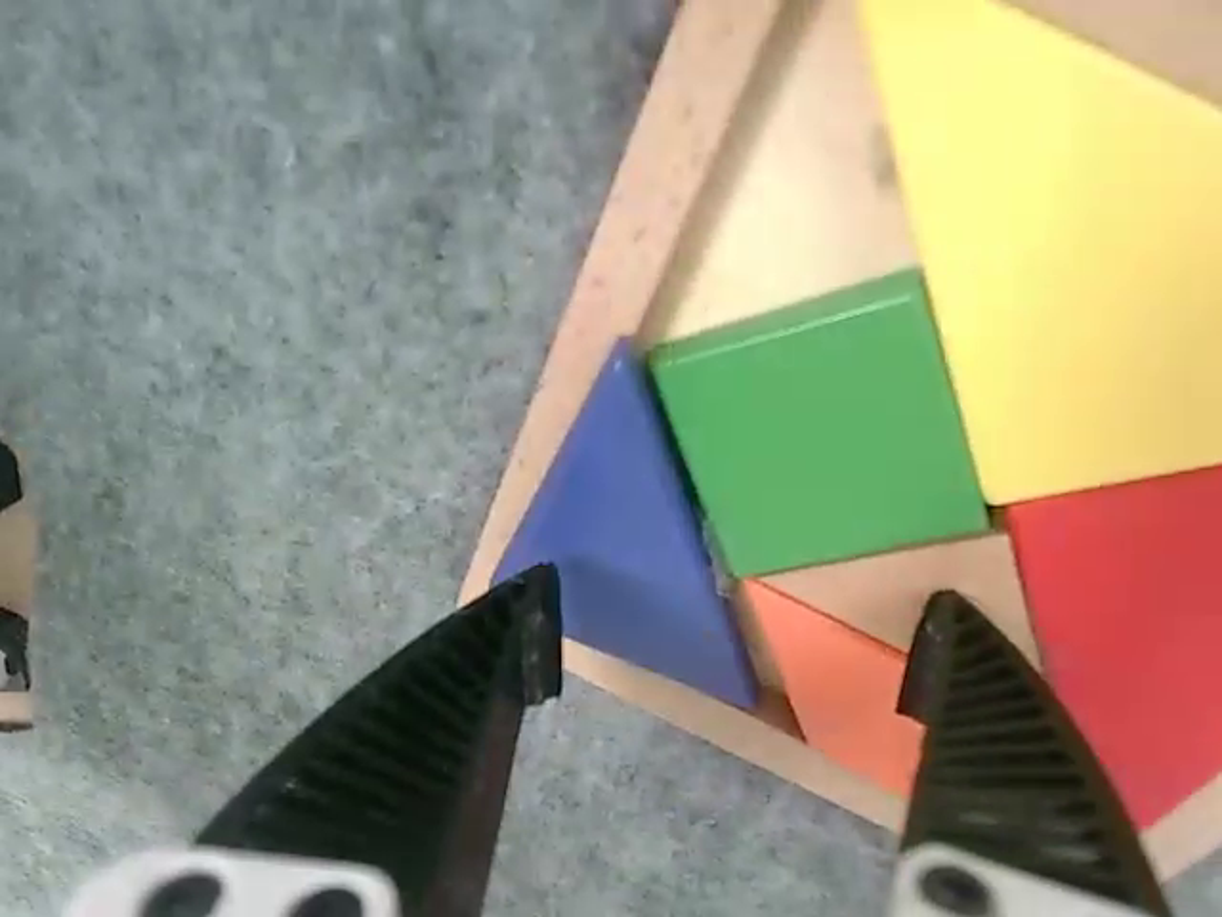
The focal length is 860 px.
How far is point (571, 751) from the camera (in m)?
0.17
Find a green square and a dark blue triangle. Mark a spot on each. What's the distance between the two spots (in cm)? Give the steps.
Green square: pixel (821, 432), depth ≈ 10.9 cm
Dark blue triangle: pixel (621, 537), depth ≈ 12.4 cm
Gap in the image plane ≈ 2.9 cm
Depth gap = 12.4 − 10.9 = 1.5 cm
Distance = √(gap in the image plane² + depth gap²) = √(2.9² + 1.5²) = 3.3 cm
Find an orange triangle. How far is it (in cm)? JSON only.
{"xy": [850, 677], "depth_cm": 12.7}
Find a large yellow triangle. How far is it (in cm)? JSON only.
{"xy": [1032, 287], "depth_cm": 9.6}
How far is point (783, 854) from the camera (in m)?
0.16
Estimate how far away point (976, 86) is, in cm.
8.9
